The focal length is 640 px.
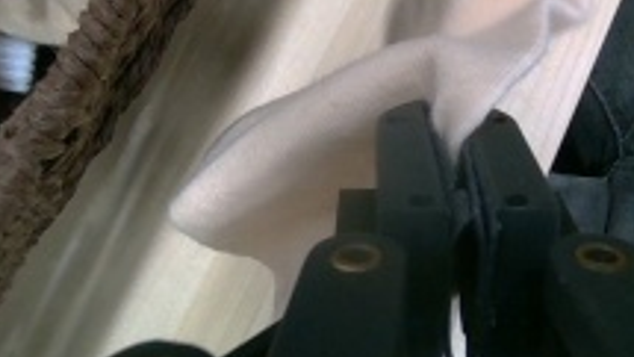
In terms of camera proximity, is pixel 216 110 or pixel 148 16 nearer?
pixel 148 16

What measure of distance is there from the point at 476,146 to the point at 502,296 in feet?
0.079

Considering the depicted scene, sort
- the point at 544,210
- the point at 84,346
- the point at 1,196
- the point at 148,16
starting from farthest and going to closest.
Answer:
the point at 84,346, the point at 148,16, the point at 1,196, the point at 544,210

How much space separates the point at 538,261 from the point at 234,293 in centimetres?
16.9

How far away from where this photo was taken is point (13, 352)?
0.717 feet

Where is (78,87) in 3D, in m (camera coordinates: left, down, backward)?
(0.042, -0.017, -0.118)

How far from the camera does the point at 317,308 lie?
2.55 inches

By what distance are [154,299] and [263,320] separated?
0.126ft

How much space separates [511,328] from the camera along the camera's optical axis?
82 millimetres

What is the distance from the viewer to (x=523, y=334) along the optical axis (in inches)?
3.23

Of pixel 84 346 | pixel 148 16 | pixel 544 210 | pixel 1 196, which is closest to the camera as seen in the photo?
pixel 544 210

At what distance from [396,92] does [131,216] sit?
0.442 feet

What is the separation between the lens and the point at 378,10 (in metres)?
0.248

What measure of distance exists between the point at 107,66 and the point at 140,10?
1.3 cm

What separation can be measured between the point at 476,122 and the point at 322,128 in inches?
1.41

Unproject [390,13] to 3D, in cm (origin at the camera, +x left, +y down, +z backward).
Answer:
(-2.9, -6.6, -24.9)

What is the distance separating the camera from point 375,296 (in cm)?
6.6

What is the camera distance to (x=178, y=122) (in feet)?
0.754

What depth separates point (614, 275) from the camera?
0.066m

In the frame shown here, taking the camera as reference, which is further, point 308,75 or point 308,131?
point 308,75

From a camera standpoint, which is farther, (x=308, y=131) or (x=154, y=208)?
(x=154, y=208)

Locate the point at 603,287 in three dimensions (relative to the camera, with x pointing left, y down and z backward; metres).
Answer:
(-0.030, 0.011, -0.065)

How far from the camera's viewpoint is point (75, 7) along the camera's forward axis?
0.663 feet
